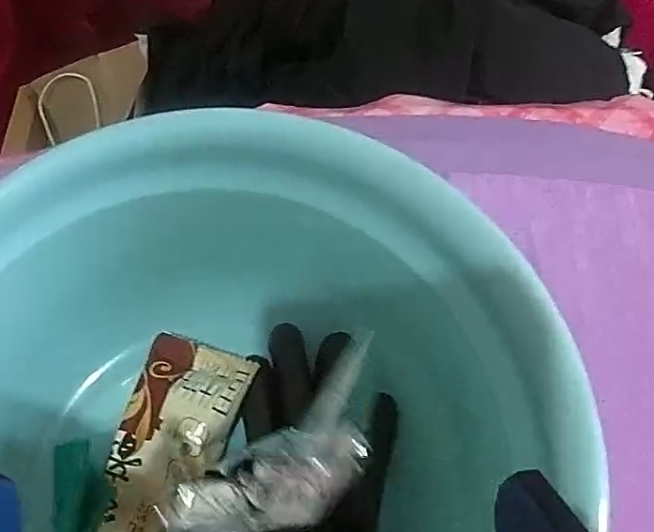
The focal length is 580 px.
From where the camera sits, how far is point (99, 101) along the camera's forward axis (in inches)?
30.18

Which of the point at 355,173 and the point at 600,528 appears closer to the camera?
the point at 600,528

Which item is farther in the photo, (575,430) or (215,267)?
(215,267)

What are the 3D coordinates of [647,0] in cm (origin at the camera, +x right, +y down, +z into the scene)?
(49.2, -40.4, 70.8)

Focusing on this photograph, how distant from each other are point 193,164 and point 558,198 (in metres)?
0.177

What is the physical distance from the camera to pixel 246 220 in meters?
0.220

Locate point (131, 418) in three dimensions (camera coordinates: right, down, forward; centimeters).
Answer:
(-8.1, 6.4, 22.5)

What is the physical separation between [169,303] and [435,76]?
44.3cm

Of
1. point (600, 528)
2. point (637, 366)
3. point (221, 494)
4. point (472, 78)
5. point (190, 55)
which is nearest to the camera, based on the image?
point (600, 528)

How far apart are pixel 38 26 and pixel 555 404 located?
3.113 ft

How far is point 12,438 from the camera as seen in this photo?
0.225m

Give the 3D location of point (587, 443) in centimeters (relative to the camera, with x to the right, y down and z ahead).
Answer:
(6.9, 4.4, 13.4)

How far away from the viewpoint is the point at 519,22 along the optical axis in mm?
624

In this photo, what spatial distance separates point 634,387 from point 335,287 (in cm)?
13.9

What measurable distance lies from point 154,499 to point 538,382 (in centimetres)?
15.3

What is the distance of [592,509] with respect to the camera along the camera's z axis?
0.125 metres

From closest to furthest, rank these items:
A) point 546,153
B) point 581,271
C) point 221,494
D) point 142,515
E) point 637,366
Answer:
point 221,494 → point 142,515 → point 637,366 → point 581,271 → point 546,153

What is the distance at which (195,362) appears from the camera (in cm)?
23.8

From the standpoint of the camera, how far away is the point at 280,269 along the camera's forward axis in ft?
0.753

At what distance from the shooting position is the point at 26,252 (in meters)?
0.216

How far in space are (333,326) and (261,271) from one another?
3.7 centimetres

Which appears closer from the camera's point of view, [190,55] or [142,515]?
[142,515]

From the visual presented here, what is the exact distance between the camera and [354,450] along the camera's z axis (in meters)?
0.204
